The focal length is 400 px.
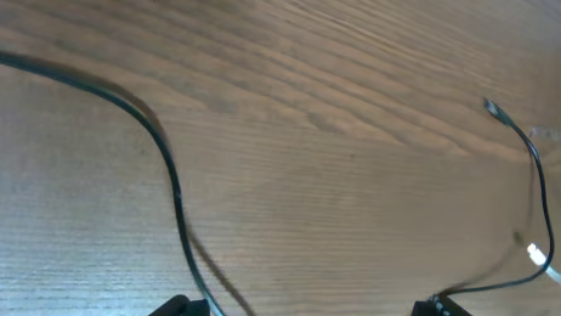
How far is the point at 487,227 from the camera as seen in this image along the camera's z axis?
0.420 meters

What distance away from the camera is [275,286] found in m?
0.302

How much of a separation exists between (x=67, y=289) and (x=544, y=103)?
1.752ft

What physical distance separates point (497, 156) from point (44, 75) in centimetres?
42.6

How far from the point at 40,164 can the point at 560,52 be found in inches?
22.66

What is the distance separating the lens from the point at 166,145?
0.877 feet

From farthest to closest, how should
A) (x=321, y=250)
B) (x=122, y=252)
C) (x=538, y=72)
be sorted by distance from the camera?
(x=538, y=72) > (x=321, y=250) > (x=122, y=252)

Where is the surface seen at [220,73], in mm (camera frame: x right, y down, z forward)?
(-41, -59, 284)

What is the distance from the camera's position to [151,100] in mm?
263

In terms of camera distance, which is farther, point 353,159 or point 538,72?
point 538,72

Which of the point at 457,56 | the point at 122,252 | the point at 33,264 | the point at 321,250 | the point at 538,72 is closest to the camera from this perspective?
the point at 33,264

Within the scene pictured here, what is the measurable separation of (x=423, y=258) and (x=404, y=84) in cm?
16.9

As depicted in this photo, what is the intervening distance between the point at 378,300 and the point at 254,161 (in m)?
0.176

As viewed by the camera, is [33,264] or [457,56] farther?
[457,56]

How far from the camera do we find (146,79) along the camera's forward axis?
262 millimetres

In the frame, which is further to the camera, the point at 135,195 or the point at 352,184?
the point at 352,184

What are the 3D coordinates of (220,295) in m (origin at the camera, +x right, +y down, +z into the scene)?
(-0.043, 0.099, 0.282)

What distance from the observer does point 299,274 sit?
1.023 feet

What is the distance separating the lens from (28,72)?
0.768ft

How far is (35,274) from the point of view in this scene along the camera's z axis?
23.4 centimetres

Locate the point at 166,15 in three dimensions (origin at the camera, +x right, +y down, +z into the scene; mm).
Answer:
(-73, -93, 268)

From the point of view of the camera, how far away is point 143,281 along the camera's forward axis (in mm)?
260

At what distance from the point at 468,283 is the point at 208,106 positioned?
13.01 inches
